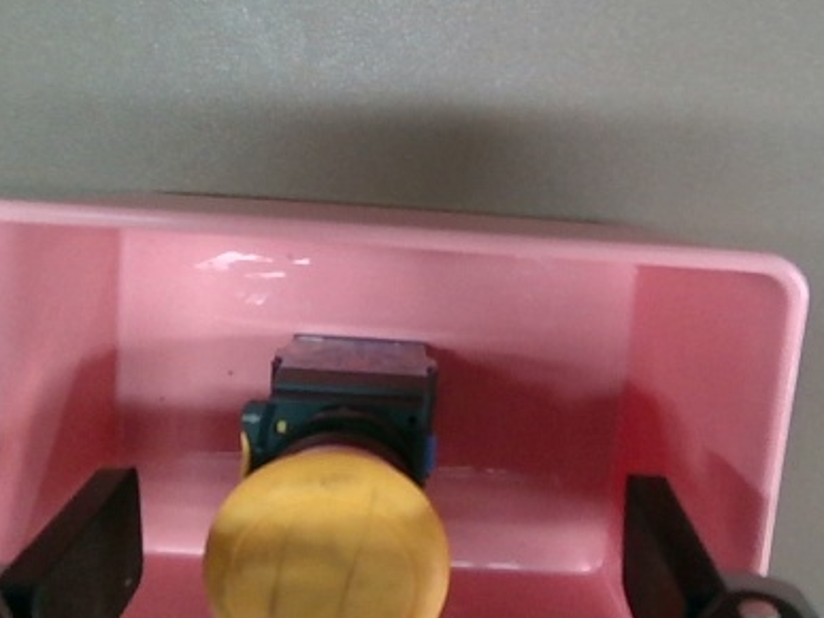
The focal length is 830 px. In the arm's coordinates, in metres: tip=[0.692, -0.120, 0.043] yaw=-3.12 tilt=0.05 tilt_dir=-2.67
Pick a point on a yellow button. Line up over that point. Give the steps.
Yellow button: pixel (328, 565)
Going straight down, the gripper lands at: (389, 495)
Gap right in the picture ≈ -0.009 m
Gap up in the picture ≈ 0.006 m (measured in the arm's xy plane; from this camera angle, the point appears below the landing spot)
Picture right, in the arm's axes = (cos(yaw), sin(yaw)) = (cos(-3.12), sin(-3.12)) = (-1.000, -0.022)
Picture up, in the arm's axes = (-sin(yaw), cos(yaw)) = (0.022, -1.000)
Move = gap right × picture right + gap up × picture up = -0.009 × (-1.000, -0.022) + 0.006 × (0.022, -1.000) = (0.009, -0.006) m
Goal = tip + move = (0.692, -0.120) + (0.009, -0.006) = (0.701, -0.126) m
Length of the move = √(0.009² + (-0.006)²) = 0.011 m
Lined up before the move (within 0.02 m)? 0.011 < 0.02, so yes
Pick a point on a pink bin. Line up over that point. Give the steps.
Pink bin: pixel (356, 226)
Going straight down, the gripper lands at: (389, 495)
Gap right in the picture ≈ -0.005 m
Gap up in the picture ≈ 0.056 m
Picture right, in the arm's axes = (cos(yaw), sin(yaw)) = (cos(-3.12), sin(-3.12)) = (-1.000, -0.022)
Picture up, in the arm's axes = (-sin(yaw), cos(yaw)) = (0.022, -1.000)
Move = gap right × picture right + gap up × picture up = -0.005 × (-1.000, -0.022) + 0.056 × (0.022, -1.000) = (0.006, -0.056) m
Goal = tip + move = (0.692, -0.120) + (0.006, -0.056) = (0.698, -0.176) m
Length of the move = √(0.006² + (-0.056)²) = 0.056 m
Lined up before the move (within 0.02 m)? 0.056 ≥ 0.02, so no
